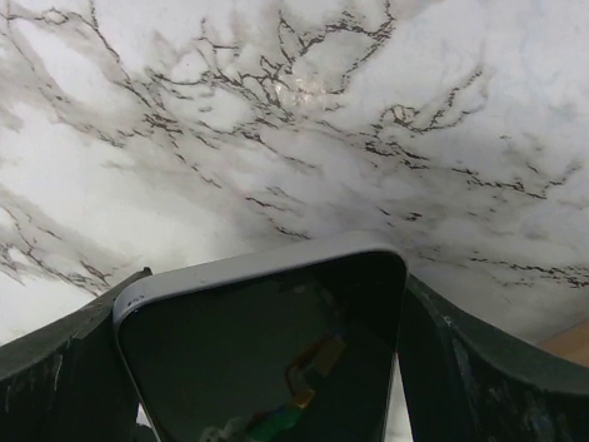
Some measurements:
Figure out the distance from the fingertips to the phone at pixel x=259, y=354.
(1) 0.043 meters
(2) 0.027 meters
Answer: (2) 0.027 meters
